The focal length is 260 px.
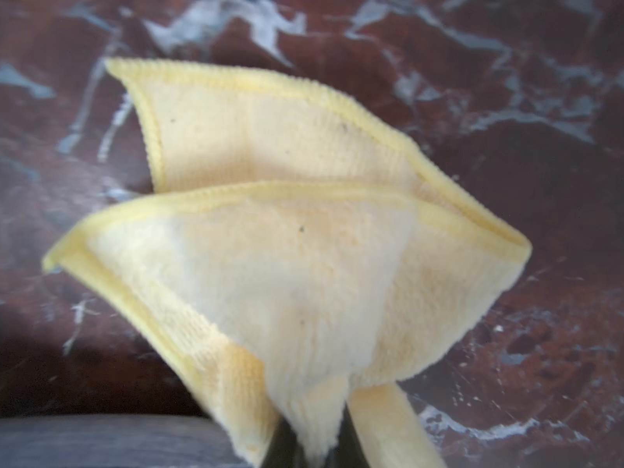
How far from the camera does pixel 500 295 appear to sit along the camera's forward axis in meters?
0.12

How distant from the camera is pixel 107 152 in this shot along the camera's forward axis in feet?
0.27

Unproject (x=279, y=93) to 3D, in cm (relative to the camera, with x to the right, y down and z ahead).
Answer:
(-1.0, -4.0, 7.9)

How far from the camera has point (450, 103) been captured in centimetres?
9.0

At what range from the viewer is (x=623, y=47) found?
0.295 ft

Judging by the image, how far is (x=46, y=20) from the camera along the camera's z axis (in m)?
0.07

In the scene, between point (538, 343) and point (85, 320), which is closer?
point (85, 320)

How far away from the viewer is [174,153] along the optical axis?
0.08m

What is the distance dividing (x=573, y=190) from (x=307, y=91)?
115 mm

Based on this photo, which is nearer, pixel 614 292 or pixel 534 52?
pixel 534 52

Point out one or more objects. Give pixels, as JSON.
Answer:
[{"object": "folded yellow cloth", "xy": [290, 263]}]

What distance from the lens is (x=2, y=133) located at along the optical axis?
0.08 m

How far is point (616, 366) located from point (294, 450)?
0.21 m

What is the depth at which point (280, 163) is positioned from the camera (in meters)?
0.08

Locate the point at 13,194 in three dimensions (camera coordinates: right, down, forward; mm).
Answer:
(-95, -12, 84)

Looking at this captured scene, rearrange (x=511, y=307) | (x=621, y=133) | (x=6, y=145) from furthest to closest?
(x=511, y=307), (x=621, y=133), (x=6, y=145)

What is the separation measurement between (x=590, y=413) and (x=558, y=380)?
51mm
